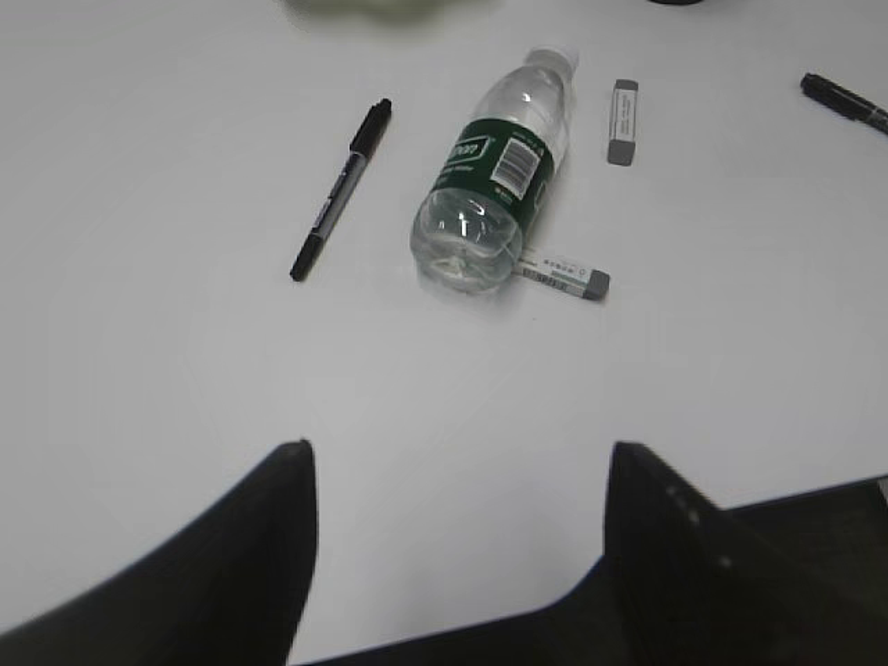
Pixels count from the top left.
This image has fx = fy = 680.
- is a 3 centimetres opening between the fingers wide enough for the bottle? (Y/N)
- N.
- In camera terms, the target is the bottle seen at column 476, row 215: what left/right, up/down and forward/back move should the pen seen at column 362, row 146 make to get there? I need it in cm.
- Right: 6.6 centimetres, down: 5.3 centimetres, back: 7.6 centimetres.
